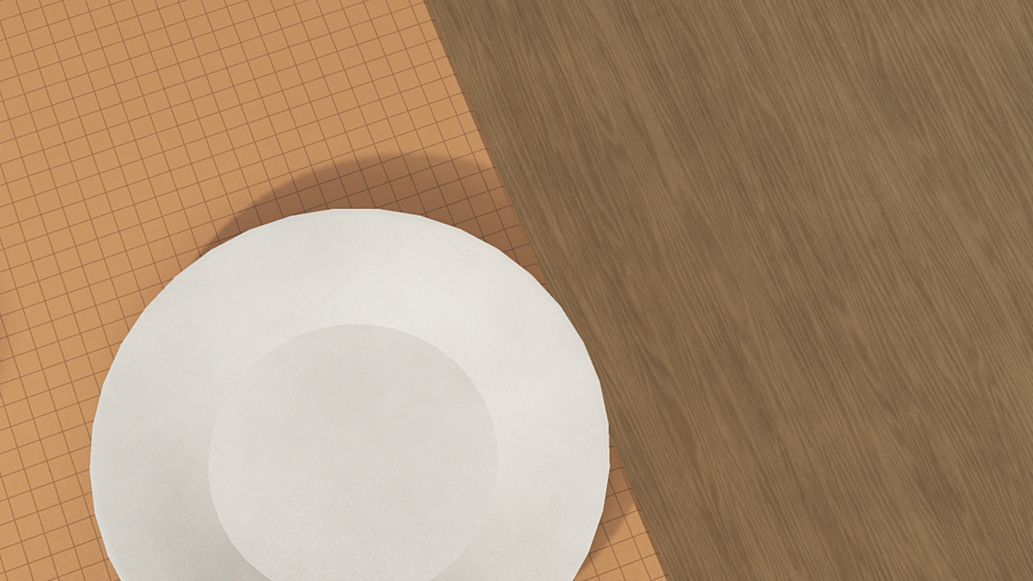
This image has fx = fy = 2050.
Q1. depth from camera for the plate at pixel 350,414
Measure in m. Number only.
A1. 0.815

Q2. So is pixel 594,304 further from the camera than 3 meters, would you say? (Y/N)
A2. N.

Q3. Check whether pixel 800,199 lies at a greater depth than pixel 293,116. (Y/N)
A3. Y.

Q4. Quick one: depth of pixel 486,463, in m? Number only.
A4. 0.809

